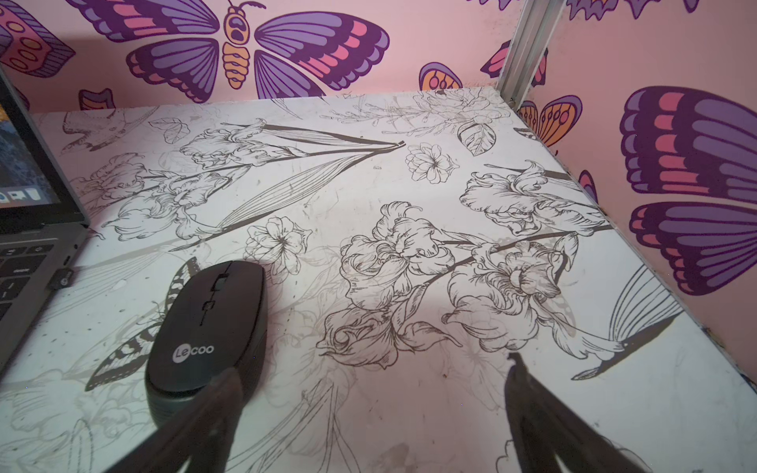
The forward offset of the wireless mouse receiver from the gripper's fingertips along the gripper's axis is 0.094 m.
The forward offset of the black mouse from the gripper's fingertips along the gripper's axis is 0.051 m.
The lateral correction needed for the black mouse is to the left.
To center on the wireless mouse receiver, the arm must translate left.
